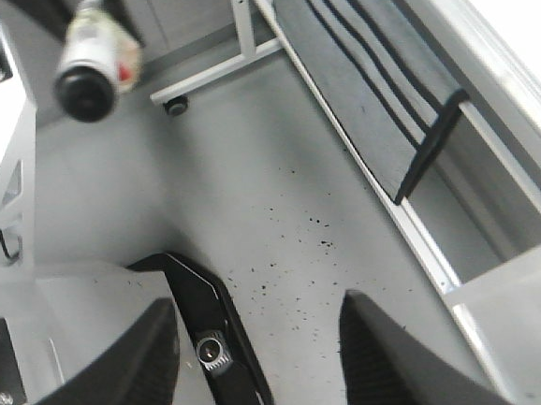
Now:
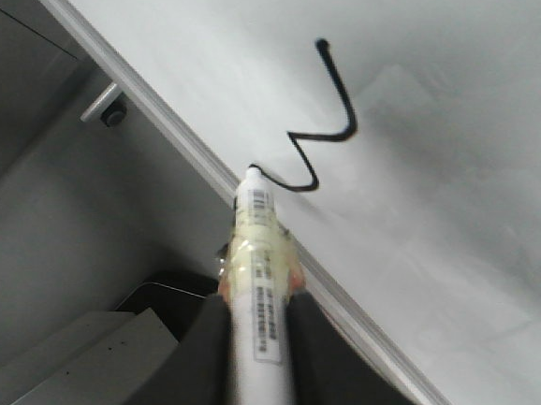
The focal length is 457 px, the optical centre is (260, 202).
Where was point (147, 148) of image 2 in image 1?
[194, 142]
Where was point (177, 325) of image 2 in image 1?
[179, 298]
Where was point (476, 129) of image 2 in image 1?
out of view
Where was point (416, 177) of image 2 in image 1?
out of view
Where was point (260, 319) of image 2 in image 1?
out of view
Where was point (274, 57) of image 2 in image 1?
out of view
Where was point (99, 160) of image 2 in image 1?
[145, 138]
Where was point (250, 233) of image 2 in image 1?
out of view
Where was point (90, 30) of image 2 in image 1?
out of view
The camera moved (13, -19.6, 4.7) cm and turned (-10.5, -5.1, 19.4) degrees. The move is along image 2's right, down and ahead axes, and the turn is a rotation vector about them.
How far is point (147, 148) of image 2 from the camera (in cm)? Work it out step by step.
Same point in image 1: (194, 142)
Lens distortion: small
Corrected for the turn = (194, 142) rotated by (10.5, 5.1, -19.4) degrees = (202, 76)
Disparity in y = 76 - 148 = -72 px
Pixels from centre = 76 - 202 = -126 px
Depth = (focal length · move down - pixels from centre · move ahead) / disparity = (457 · (-19.6) - (-126) · 4.7) / (-72) = (-8957.2 - (-592.2)) / (-72) = -8365 / (-72) = 116.2 cm
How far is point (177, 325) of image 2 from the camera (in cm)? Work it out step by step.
Same point in image 1: (179, 298)
Lens distortion: small
Corrected for the turn = (179, 298) rotated by (10.5, 5.1, -19.4) degrees = (243, 228)
Disparity in y = 228 - 325 = -97 px
Pixels from centre = 228 - 202 = 26 px
Depth = (focal length · move down - pixels from centre · move ahead) / disparity = (457 · (-19.6) - 26 · 4.7) / (-97) = (-8957.2 - 122.2) / (-97) = -9079.4 / (-97) = 93.6 cm
